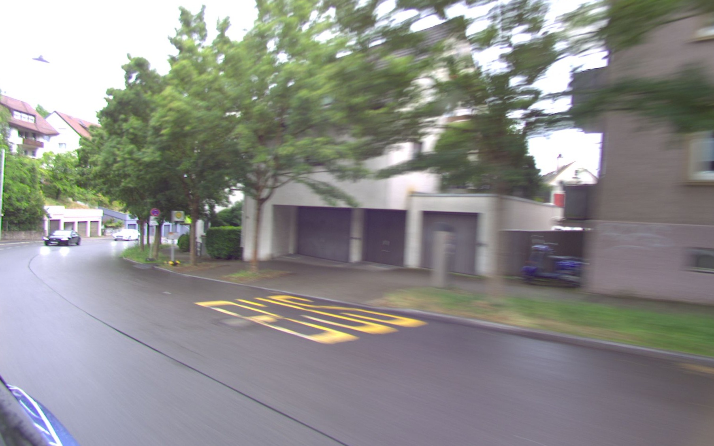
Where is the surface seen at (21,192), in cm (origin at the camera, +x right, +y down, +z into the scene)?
(-3384, -300, 3979)

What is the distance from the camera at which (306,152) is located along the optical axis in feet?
36.9

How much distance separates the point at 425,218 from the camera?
48.9ft

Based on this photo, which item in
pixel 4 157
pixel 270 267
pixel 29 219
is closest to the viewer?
pixel 270 267

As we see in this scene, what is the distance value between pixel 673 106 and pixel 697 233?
3.96 m

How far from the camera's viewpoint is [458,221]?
14.0 m

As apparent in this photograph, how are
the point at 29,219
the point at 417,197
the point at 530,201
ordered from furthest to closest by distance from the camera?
1. the point at 29,219
2. the point at 530,201
3. the point at 417,197

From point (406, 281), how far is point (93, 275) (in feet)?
39.9

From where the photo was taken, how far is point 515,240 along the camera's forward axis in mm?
12355

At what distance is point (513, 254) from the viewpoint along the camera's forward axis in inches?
488

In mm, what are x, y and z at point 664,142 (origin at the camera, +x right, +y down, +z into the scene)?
(6828, -1734, 8765)

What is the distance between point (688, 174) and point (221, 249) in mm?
20335

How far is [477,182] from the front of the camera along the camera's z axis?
425 inches

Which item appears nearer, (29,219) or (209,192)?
(209,192)

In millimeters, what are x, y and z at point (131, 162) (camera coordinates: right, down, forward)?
(-8181, -2126, 14301)

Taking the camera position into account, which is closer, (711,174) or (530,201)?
(711,174)

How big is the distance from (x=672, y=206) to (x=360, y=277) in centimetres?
880

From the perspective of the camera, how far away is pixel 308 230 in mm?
19688

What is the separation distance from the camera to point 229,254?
2214cm

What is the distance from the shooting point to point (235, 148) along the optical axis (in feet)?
43.4

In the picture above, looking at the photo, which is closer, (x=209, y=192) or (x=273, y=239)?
(x=209, y=192)

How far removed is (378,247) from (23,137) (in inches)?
2806

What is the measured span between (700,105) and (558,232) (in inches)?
211
